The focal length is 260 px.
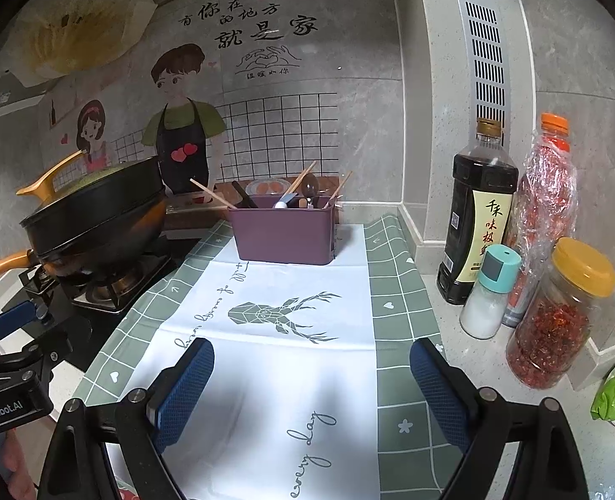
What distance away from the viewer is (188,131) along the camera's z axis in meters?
0.56

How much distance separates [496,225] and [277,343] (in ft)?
1.06

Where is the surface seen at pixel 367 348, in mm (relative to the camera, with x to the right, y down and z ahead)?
(69, 113, 279)

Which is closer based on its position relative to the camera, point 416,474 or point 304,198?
point 416,474

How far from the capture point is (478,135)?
0.26 meters

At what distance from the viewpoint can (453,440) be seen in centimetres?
5.7

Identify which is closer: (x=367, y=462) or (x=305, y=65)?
(x=367, y=462)

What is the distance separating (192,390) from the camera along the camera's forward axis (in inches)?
3.18

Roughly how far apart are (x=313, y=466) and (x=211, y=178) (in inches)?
24.88

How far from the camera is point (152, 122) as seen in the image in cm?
55.2

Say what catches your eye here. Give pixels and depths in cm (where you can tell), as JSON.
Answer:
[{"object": "dark ladle-like spoon", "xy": [311, 186]}, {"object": "dark soy-sauce bottle", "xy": [480, 217], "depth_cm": 27.3}]

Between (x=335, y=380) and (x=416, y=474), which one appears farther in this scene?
(x=335, y=380)

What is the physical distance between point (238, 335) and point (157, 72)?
67.8cm

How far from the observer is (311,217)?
42.4 centimetres

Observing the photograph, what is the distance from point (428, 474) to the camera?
0.447 feet

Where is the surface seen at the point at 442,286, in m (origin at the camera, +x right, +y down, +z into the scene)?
(0.209, 0.053, 0.360)

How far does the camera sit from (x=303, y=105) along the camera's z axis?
0.51 metres

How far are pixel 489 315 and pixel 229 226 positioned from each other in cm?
58.2
